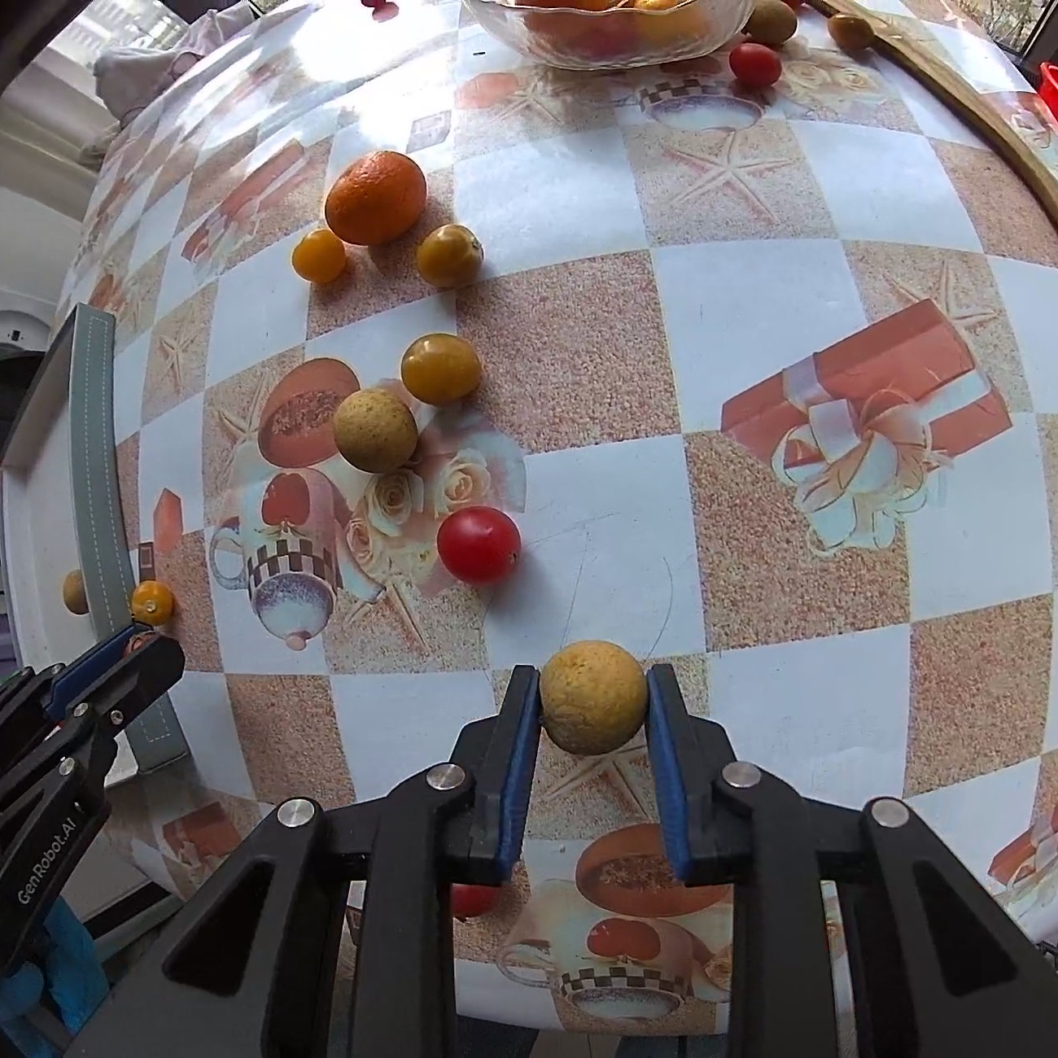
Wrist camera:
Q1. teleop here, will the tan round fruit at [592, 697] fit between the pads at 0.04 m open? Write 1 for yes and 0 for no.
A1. 1

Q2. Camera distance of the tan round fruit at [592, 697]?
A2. 10.4 cm

